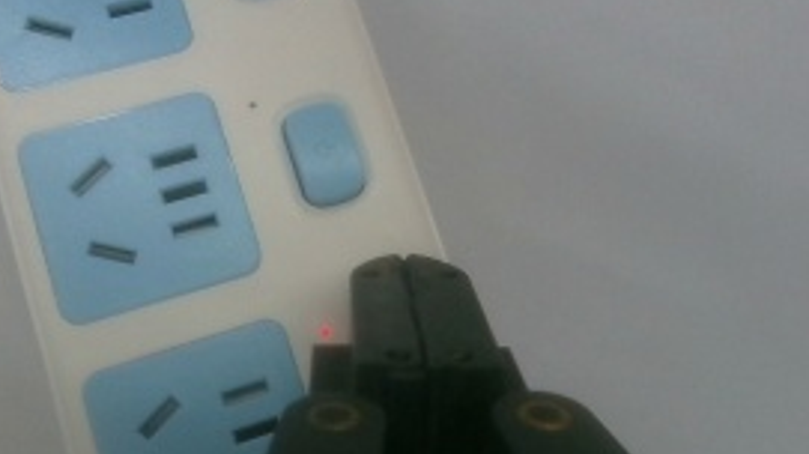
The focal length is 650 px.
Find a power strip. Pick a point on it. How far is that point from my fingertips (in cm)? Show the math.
Where the fingertips would meet: pixel (396, 306), depth: about 11.2 cm
Power strip: pixel (207, 180), depth: about 11.0 cm
Forward = object depth - fingertip depth = 11.0 - 11.2 = -0.2 cm
Right of the fingertips: about -3.2 cm
Down from the fingertips: about -2.1 cm
Straight-line distance = sqrt(forward^2 + right^2 + down^2) = sqrt((-0.2)^2 + (-3.2)^2 + (-2.1)^2) = 3.8 cm
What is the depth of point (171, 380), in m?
0.10
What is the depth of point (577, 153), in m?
0.15
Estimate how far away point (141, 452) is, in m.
0.10
